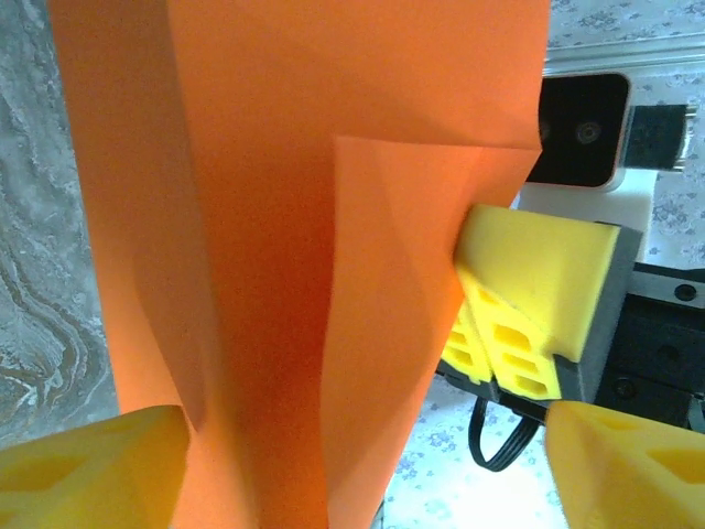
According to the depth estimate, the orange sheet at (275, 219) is 0.07 metres from the camera.
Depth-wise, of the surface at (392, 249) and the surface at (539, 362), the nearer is the surface at (392, 249).
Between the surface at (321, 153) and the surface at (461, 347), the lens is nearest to the surface at (321, 153).
